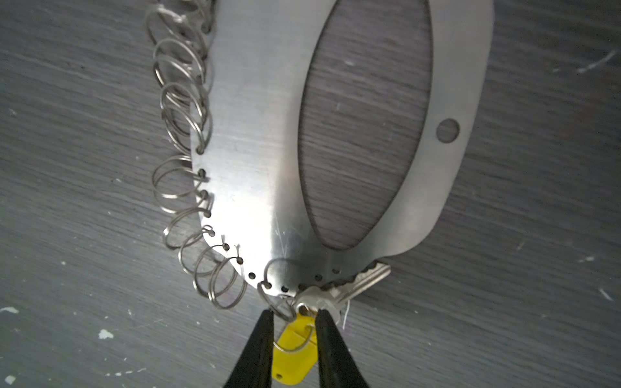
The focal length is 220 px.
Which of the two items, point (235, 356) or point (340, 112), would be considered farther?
point (235, 356)

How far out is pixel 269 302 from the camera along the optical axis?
0.383 ft

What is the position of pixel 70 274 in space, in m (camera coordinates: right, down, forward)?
(-0.140, 0.045, 0.134)

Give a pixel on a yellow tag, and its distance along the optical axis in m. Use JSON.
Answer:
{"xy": [295, 356], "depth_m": 0.118}

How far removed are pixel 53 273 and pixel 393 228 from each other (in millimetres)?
203

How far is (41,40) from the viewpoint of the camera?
0.354ft

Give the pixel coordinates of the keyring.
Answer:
(201, 137)

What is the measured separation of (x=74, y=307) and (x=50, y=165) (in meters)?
0.085

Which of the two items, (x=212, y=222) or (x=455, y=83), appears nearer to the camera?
(x=455, y=83)

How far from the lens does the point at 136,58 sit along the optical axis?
0.337 ft

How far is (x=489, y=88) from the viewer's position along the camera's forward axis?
0.085 meters

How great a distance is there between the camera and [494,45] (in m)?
0.083

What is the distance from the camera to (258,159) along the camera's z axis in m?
0.103

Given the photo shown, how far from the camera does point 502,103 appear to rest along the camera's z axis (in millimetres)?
86

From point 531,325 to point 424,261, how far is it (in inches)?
2.20

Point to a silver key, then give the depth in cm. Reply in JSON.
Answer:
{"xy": [353, 285], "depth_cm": 10.9}

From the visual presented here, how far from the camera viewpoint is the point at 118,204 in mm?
120

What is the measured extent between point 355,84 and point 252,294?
10.9 cm

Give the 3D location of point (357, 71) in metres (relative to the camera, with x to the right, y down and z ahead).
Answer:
(0.025, -0.049, 0.091)
